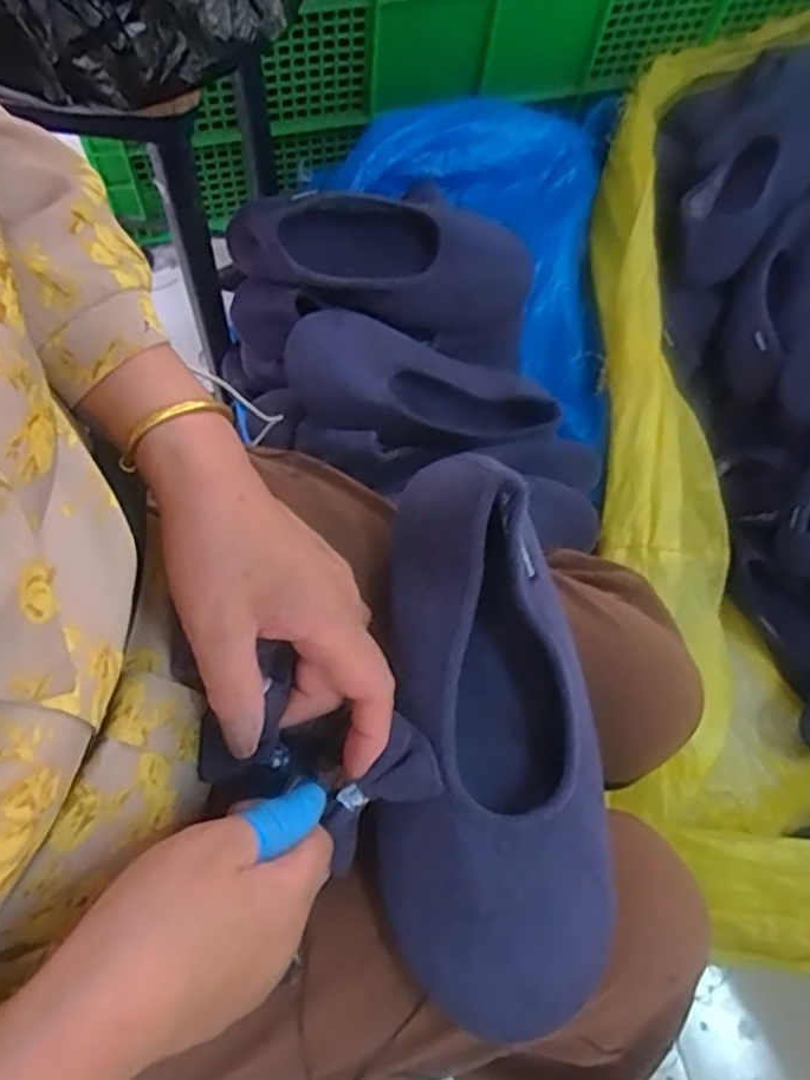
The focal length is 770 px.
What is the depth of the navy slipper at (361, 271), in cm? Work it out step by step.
Edge pixels: (237, 213), (524, 307)
True span parallel to the image plane: about 25.6 cm
Apparent span = sqrt((524 - 237)^2 + (307 - 213)^2) = 302 px
Depth = focal length * true span / apparent span = 770 * 25.6 / 302 = 65.3 cm
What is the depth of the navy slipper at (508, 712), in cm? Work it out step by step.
Edge pixels: (453, 456), (512, 1044)
True span parallel to the image plane: about 26.6 cm
Apparent span = sqrt((512 - 453)^2 + (1044 - 456)^2) = 591 px
Depth = focal length * true span / apparent span = 770 * 26.6 / 591 = 34.7 cm
